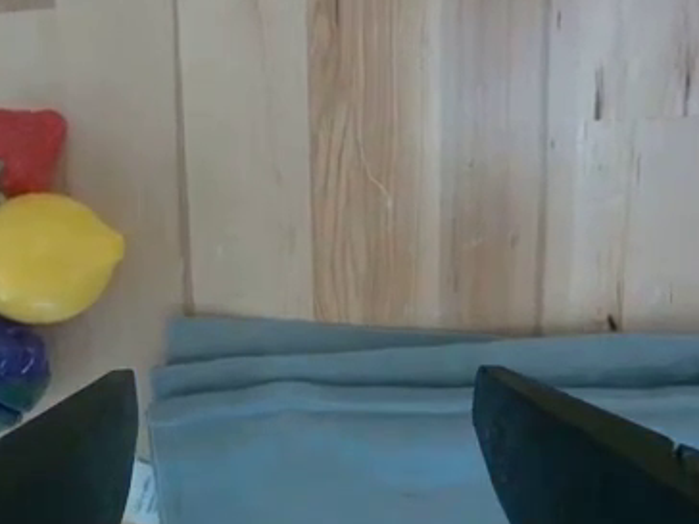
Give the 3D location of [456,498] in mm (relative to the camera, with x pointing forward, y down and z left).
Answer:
(222, 82, -36)

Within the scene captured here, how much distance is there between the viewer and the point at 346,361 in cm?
22.0

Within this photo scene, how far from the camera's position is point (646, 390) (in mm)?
216

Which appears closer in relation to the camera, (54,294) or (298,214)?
(54,294)

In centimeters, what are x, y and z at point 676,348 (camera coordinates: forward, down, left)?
(22.0, 2.8, -10.4)

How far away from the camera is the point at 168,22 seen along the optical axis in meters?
0.209

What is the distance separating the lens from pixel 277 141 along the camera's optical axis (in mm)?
216

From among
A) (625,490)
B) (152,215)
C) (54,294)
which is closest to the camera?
(625,490)

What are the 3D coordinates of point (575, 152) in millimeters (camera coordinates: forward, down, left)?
(220, -36, -73)

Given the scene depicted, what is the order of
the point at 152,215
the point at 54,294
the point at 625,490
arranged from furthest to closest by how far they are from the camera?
the point at 152,215
the point at 54,294
the point at 625,490

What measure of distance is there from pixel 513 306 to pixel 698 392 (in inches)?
2.37

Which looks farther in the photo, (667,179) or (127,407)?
(667,179)

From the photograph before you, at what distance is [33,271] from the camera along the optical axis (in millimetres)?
182

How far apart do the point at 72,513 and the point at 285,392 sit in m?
0.146

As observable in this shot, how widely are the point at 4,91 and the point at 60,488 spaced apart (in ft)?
0.622

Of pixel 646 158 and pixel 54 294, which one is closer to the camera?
pixel 54 294

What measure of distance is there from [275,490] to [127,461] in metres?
0.136

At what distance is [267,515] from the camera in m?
0.220

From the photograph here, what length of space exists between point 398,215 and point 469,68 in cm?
5.3

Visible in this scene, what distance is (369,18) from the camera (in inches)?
8.34

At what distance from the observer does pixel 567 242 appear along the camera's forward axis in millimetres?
224

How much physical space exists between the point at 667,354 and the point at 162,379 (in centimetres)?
16.9

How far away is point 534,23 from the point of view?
0.704ft
